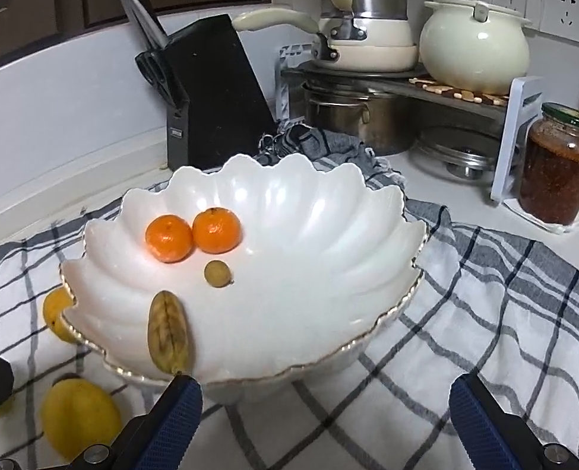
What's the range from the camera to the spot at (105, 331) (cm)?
22.9 centimetres
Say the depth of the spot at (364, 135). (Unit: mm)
540 millimetres
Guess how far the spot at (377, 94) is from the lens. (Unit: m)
0.504 metres
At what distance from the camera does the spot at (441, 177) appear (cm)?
50.2 centimetres
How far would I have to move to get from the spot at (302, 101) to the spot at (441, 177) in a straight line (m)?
0.271 metres
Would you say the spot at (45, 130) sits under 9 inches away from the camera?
nope
